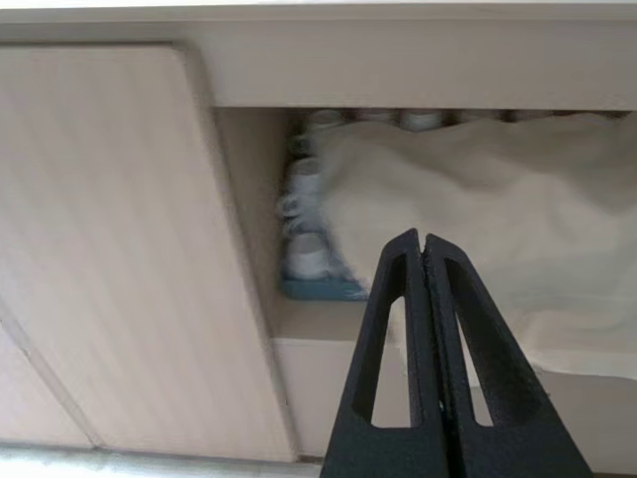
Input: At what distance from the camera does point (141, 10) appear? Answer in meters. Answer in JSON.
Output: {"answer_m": 0.57}
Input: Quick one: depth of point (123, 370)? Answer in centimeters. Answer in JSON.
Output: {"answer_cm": 96}
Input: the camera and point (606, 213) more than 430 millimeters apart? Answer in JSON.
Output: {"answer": true}
